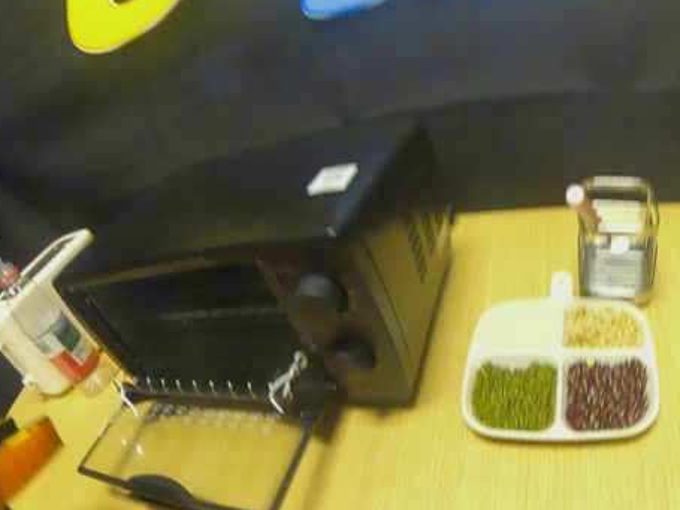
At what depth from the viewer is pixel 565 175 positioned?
526mm

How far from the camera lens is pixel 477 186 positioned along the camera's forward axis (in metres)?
0.577

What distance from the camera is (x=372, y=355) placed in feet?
1.117

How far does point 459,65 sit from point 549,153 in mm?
161

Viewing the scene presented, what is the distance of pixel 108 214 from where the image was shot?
2.577ft

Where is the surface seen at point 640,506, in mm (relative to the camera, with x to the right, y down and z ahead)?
(180, 177, 215)

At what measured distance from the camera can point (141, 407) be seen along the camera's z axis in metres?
0.498

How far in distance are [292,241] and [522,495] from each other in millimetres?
241

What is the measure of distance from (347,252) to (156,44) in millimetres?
558

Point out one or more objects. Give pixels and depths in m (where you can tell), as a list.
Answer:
- clear holder (614, 238)
- oven (283, 287): 0.320 m

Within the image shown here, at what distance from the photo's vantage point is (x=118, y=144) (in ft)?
2.322

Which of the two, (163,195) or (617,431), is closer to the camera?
(617,431)

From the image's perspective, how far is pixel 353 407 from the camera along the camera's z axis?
1.318 ft

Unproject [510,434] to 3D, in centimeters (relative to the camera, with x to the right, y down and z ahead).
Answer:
(11.7, 14.4, 29.9)

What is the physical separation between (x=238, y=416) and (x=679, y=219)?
0.558 metres

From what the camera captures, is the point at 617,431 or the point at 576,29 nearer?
the point at 617,431

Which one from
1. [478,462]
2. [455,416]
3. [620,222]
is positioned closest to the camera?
[478,462]

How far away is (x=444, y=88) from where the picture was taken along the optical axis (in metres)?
0.525
